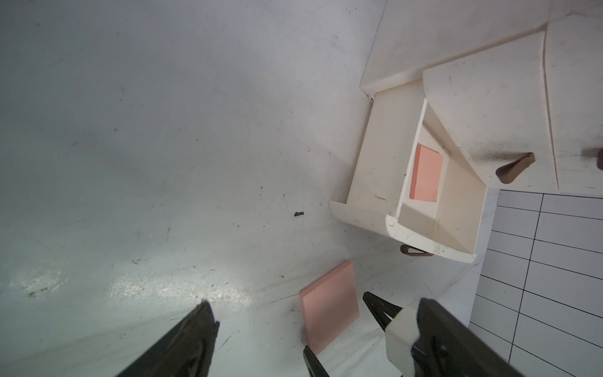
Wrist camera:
in-plane offset from the tool axis to the brown tab handle located at (507,172) (centimeters; count right and up as positive): [+20.8, +0.2]
the brown tab handle located at (507,172) forward offset from fingertips along the gripper's pointing direction (centimeters): 14.5
